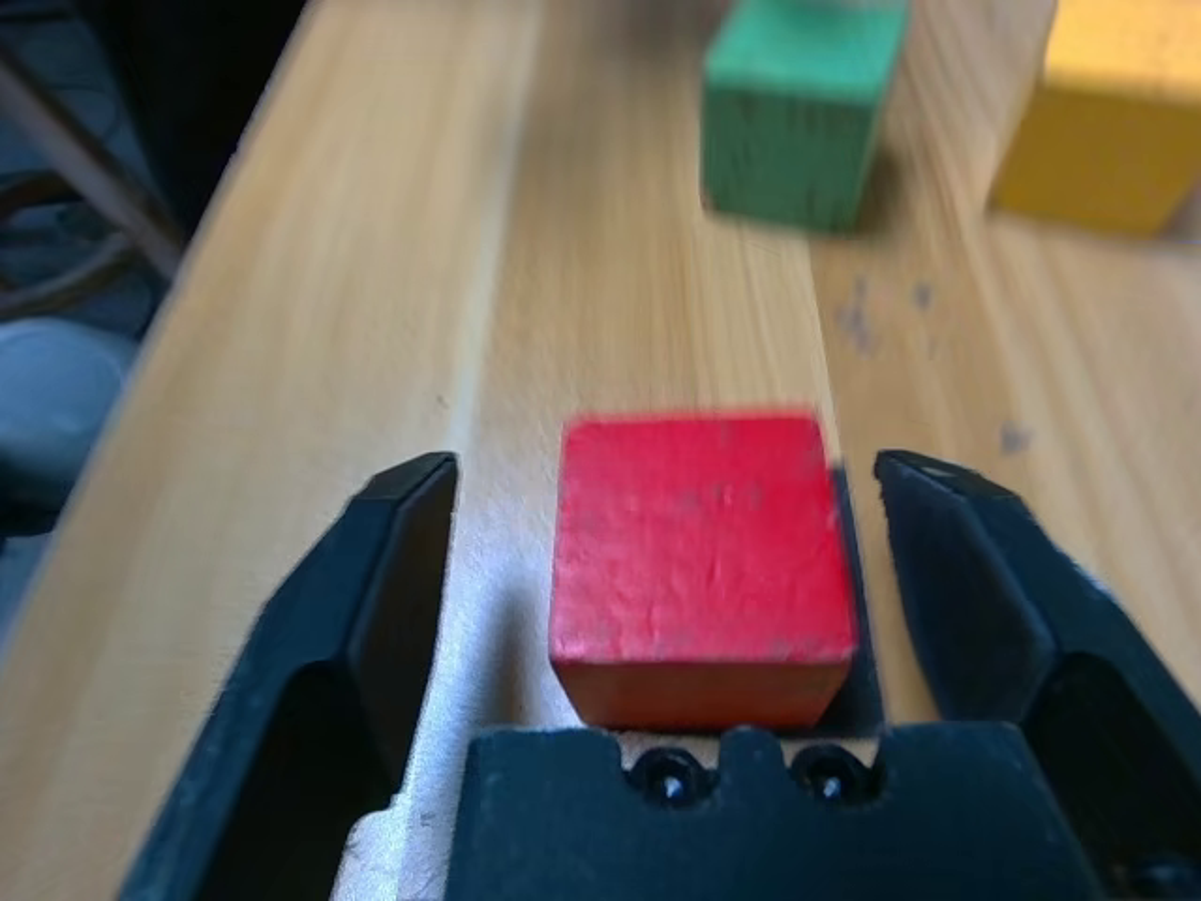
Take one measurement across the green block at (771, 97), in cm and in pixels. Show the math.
Real span: about 4.1 cm
Endpoints: (704, 84), (879, 119)
Span in the image = sqrt((879 - 704)^2 + (119 - 84)^2) = 178 px
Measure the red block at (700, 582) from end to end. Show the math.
Real span: about 4.9 cm
Endpoints: (697, 421), (704, 727)
Span in the image = sqrt((704 - 697)^2 + (727 - 421)^2) = 306 px
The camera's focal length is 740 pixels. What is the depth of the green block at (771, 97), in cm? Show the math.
Distance from the camera = focal length * real span / span in the image = 740 * 4.1 / 178 = 17.0 cm
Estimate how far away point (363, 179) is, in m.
0.221
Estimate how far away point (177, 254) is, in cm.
114.5
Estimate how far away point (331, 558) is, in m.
0.090
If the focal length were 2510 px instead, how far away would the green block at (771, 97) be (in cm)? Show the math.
Distance from the camera = focal length * real span / span in the image = 2510 * 4.1 / 178 = 57.8 cm
